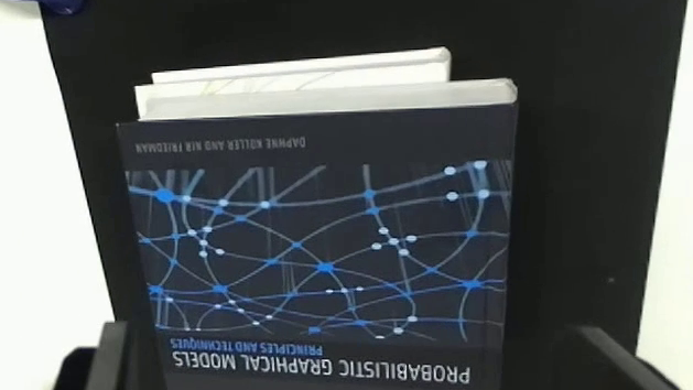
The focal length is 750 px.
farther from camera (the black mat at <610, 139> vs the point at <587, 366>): The black mat at <610, 139>.
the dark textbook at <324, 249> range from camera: 431 millimetres.
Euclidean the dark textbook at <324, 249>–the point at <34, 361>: 328 millimetres.
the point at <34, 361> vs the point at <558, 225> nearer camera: The point at <558, 225>.
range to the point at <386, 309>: 442 millimetres.
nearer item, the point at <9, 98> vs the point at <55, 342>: The point at <9, 98>.
